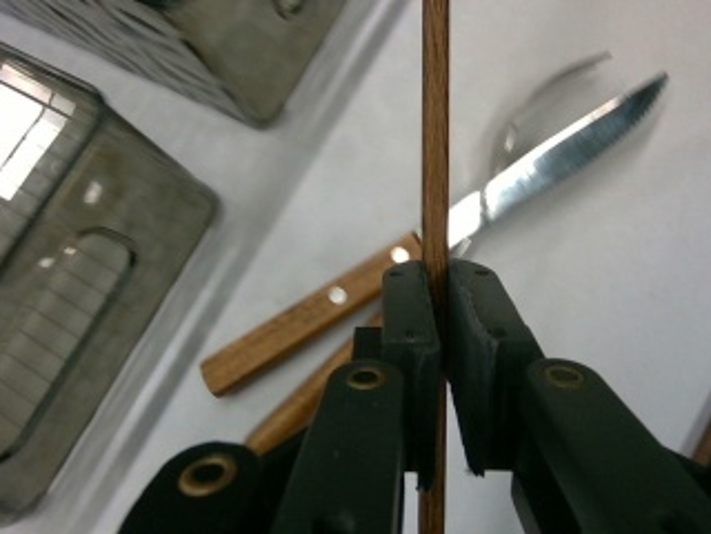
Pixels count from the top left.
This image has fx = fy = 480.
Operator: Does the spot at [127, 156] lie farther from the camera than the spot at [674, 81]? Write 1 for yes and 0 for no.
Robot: 0
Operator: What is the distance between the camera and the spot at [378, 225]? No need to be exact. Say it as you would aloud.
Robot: twenty centimetres
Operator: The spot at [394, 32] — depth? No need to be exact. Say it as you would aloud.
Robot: twenty-two centimetres
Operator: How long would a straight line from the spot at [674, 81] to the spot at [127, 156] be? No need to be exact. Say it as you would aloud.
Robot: twenty-one centimetres
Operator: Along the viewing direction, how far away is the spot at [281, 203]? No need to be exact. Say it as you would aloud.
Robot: twenty-one centimetres
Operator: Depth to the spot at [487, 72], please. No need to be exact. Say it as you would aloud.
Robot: twenty centimetres
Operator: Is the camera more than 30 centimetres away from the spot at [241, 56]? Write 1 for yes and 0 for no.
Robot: 0
